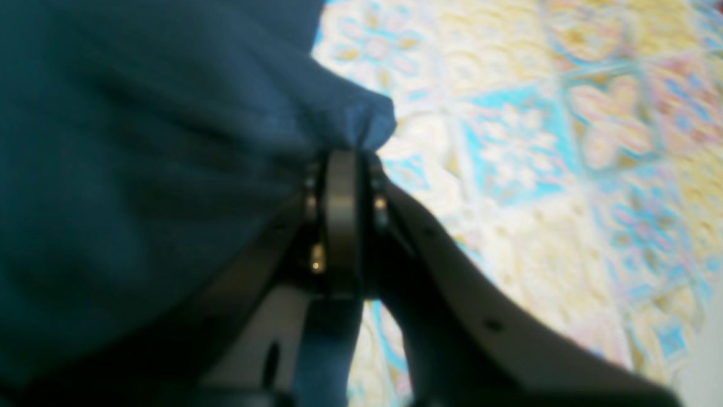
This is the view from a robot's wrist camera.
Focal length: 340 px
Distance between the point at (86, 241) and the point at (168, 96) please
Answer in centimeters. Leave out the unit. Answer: 7.9
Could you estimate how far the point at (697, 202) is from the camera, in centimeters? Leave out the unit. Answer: 28.4
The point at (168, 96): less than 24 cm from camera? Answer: yes
